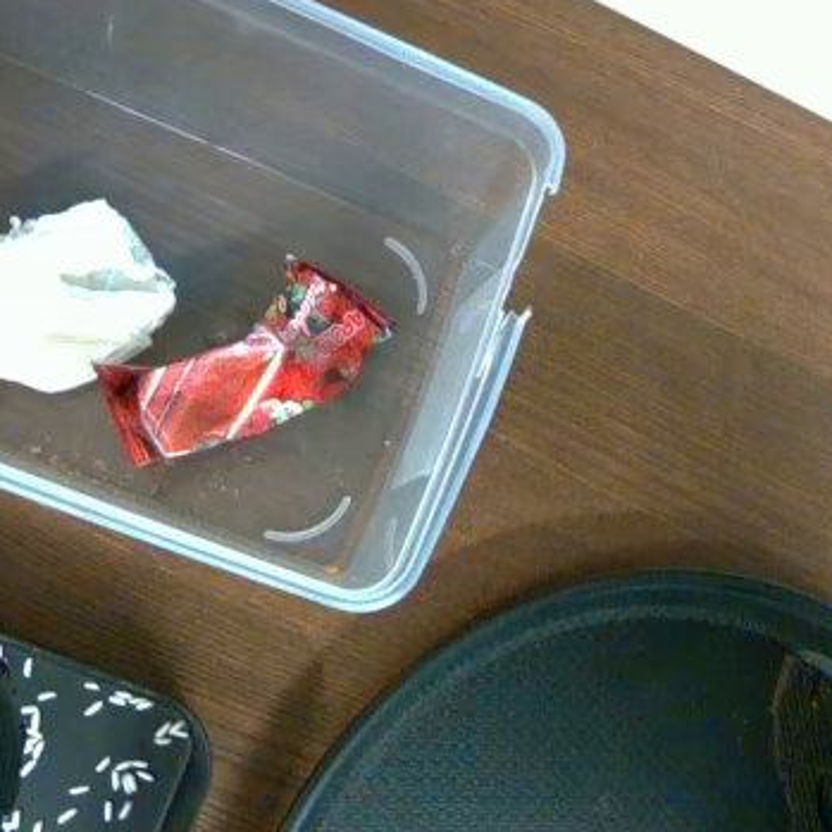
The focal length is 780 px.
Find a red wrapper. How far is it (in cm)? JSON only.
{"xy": [244, 373], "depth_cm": 29.0}
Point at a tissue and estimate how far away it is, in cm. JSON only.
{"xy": [46, 284], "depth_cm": 29.1}
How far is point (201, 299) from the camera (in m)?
0.337
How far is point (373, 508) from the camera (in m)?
0.328
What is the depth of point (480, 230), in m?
0.339
